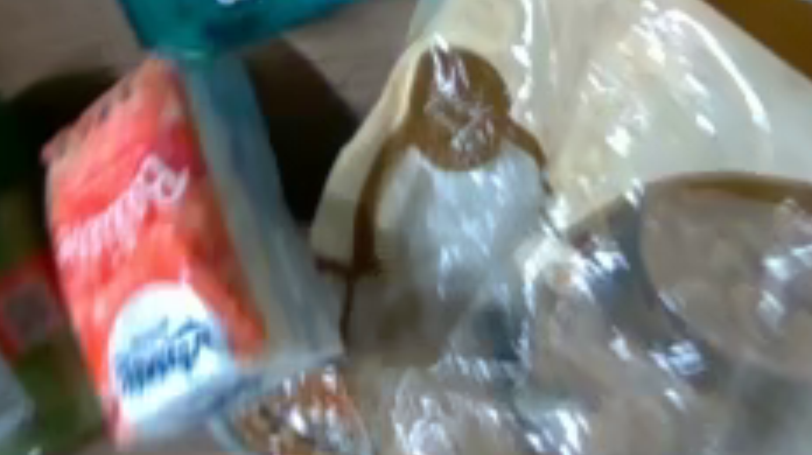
For a 0.033 m opening, is the red-and-white packet narrow enough?
nope
So how far away from us is the red-and-white packet in this picture? Roughly is fine.
0.22 m
